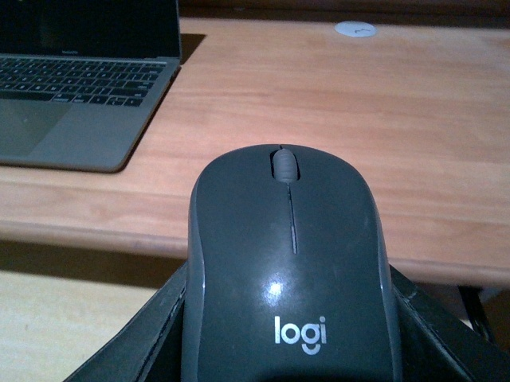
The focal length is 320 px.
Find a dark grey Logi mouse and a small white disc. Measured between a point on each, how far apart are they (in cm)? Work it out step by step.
Dark grey Logi mouse: at (291, 238), depth ≈ 8.0 cm
Small white disc: at (355, 29), depth ≈ 53.4 cm
Difference in the image plane ≈ 33.3 cm
Depth difference = 53.4 - 8.0 = 45.4 cm
Distance = sqrt(difference in the image plane^2 + depth difference^2) = sqrt(33.3^2 + 45.4^2) = 56.3 cm
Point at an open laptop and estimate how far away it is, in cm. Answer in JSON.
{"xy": [72, 95], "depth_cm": 35.1}
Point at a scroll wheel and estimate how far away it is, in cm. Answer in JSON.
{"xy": [283, 163], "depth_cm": 9.8}
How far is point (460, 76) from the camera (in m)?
0.415
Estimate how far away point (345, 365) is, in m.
0.065
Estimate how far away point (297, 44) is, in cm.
48.4
